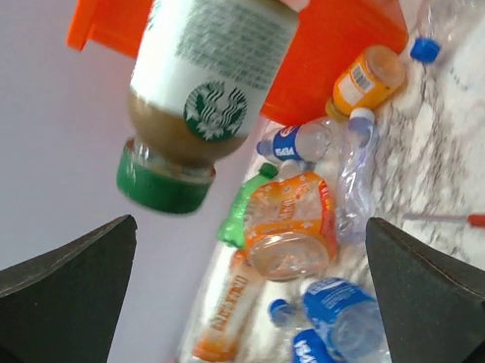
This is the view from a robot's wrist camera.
Prompt: Is the green cap near 160,192 left of the claw? (Y/N)
Response: Y

Prompt: Could the fingertips reach the bottle near 219,31 only by traveling more than 0.04 m in a straight line? (Y/N)
Response: Y

Prompt: To get to the green cap near 160,192, does the bottle near 219,31 need to travel up or down in the frame?
Response: Down

